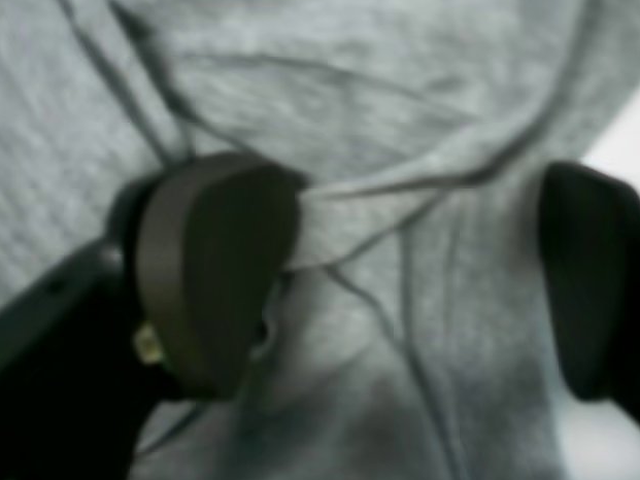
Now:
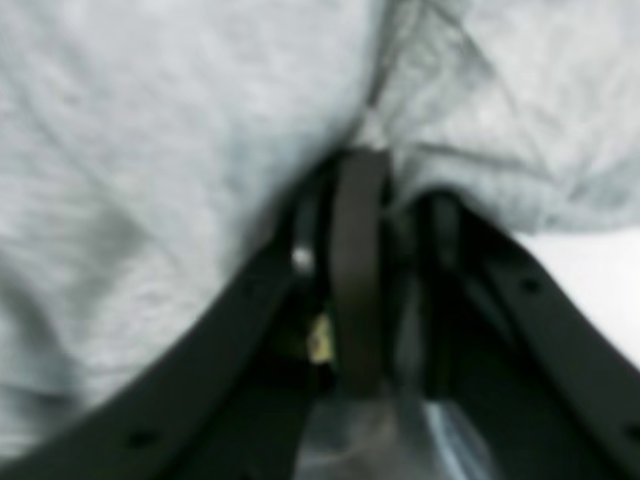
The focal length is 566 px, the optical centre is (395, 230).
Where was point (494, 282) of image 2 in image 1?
on the gripper
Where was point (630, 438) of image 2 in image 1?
on the gripper
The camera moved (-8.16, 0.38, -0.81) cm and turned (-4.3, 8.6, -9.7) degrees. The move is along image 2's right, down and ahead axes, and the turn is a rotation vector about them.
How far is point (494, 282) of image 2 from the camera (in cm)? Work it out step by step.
Match in image 1: it moves with the camera, so can't triangulate
Depth by eye ≈ 8.5 cm
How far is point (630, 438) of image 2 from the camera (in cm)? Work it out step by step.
Match in image 1: it moves with the camera, so can't triangulate
Depth by eye ≈ 5.7 cm
